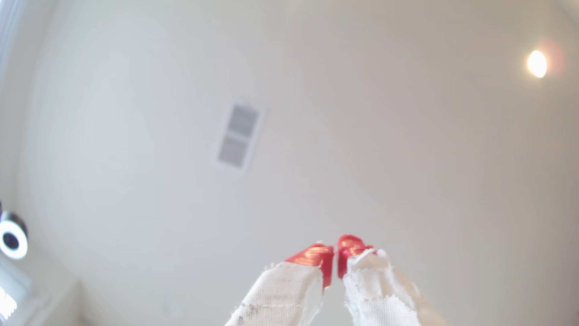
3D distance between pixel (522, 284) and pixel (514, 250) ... 6.7 inches
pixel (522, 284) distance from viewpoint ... 40.9 inches
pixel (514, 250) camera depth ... 39.7 inches
